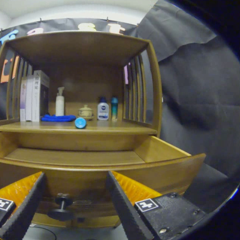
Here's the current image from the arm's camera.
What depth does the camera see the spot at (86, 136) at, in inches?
16 in
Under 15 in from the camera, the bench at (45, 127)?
yep
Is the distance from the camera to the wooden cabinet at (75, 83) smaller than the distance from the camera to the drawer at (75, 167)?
nope
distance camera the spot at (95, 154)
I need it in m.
0.41 m
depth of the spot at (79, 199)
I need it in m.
0.13 m
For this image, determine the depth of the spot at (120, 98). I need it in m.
0.71 m
